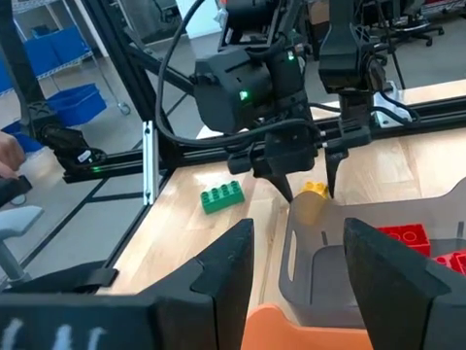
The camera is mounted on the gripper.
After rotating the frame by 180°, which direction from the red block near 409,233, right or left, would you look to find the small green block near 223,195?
right
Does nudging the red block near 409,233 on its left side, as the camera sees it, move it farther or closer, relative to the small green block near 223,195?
farther
